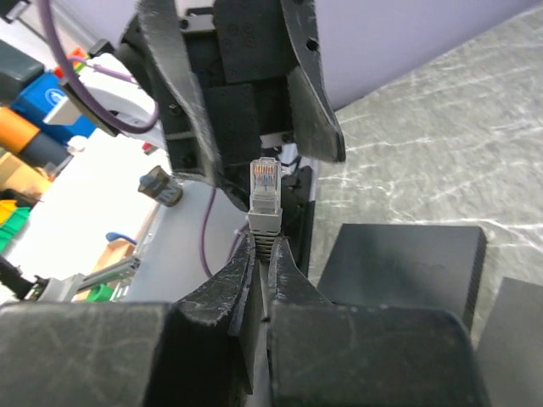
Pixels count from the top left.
The camera's distance to the surface at (203, 273) is greater than its distance to the surface at (431, 252) by 28.8 cm.
In this image, the depth of the surface at (353, 111) is roughly 61.6 cm.
Measured from the camera, the surface at (55, 181) is 224.1 cm away.
Comparing how far the surface at (36, 209) and the surface at (279, 317) are from the camera, the farther is the surface at (36, 209).
The Euclidean distance from the surface at (431, 252) to the surface at (279, 317) measures 32.8 cm.
The direct distance between the surface at (203, 273) and the surface at (36, 209) works out to 204.8 cm.
The surface at (461, 235) appears at a camera distance of 31.3 cm.
The Euclidean distance from the surface at (461, 235) to the surface at (55, 181) measures 256.4 cm.
